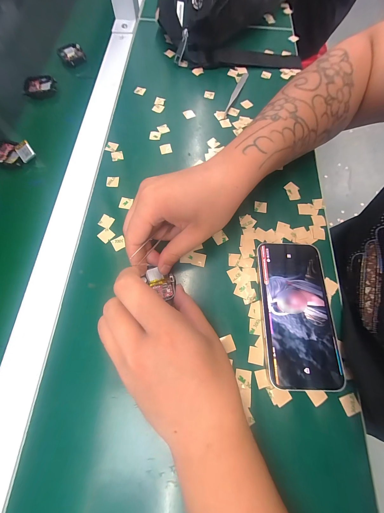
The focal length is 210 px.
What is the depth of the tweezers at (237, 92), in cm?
33.1
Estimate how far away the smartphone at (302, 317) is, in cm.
21.6
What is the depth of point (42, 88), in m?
0.322
